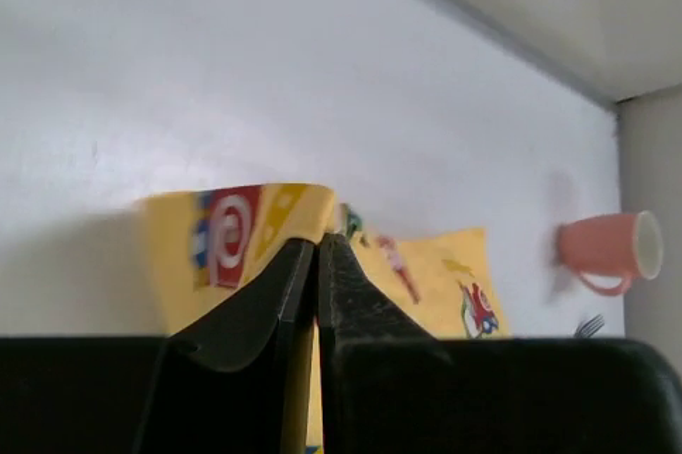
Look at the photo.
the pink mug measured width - 4.8 inches.
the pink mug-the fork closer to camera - The pink mug.
